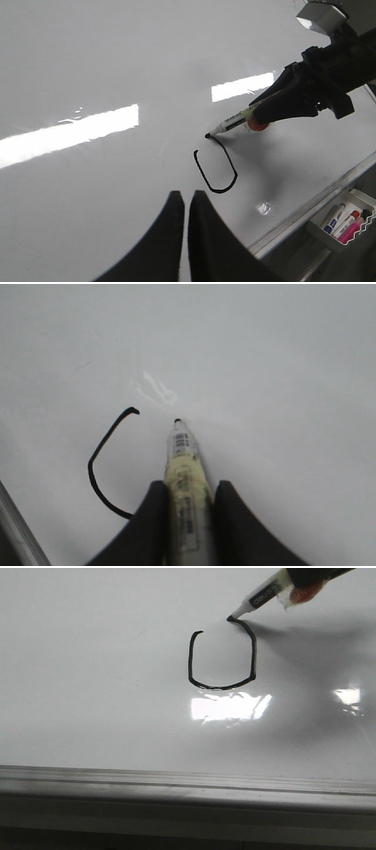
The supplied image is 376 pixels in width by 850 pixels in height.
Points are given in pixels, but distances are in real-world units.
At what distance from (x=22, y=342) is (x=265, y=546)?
0.775 ft

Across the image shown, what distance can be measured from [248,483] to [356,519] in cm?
5.2

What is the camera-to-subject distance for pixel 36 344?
232 mm

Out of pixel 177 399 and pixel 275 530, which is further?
pixel 177 399

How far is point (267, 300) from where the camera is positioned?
0.166m

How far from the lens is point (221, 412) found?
0.173 meters

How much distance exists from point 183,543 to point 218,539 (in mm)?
12

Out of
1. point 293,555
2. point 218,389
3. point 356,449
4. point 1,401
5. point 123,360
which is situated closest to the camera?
point 293,555

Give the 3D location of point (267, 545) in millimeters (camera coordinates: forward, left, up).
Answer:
(75, -19, -29)

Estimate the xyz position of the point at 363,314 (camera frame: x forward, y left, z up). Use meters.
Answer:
(0.148, -0.083, 0.053)

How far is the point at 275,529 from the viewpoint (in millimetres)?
160

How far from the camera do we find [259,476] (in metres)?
0.163

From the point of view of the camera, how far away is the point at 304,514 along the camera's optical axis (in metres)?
0.154

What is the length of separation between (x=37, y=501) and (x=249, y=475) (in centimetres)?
15.9

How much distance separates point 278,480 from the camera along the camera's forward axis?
0.159m

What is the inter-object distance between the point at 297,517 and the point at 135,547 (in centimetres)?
10.7

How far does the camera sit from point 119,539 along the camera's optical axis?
7.9 centimetres

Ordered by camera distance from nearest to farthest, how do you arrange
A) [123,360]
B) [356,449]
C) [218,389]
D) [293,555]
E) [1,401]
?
[293,555]
[356,449]
[218,389]
[123,360]
[1,401]

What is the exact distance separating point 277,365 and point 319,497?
0.069 metres

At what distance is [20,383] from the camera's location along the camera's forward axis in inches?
9.37

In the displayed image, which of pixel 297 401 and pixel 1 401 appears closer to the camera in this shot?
pixel 297 401

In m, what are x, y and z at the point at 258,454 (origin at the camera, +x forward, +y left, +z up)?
(0.163, -0.037, -0.015)

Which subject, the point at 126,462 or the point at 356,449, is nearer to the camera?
the point at 356,449
